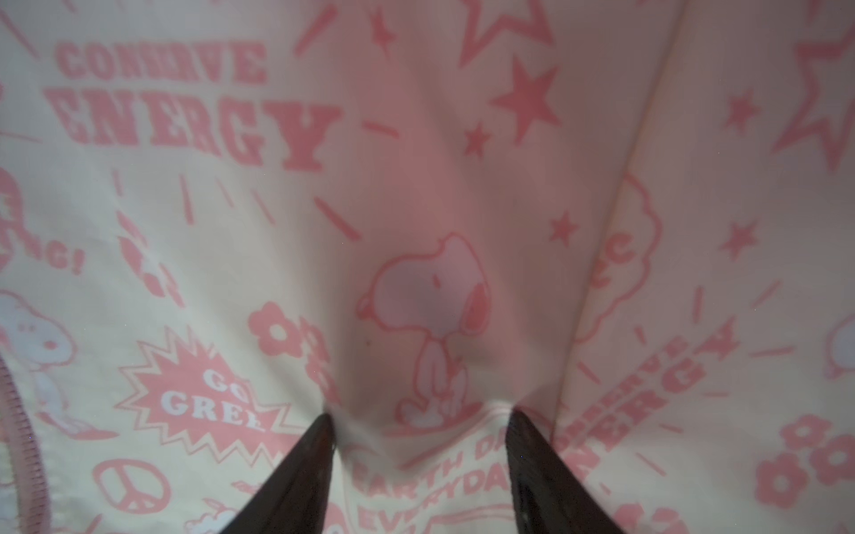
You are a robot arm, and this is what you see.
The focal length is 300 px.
From the fingertips, the distance to the pink peace sign comes to 12.9 cm.
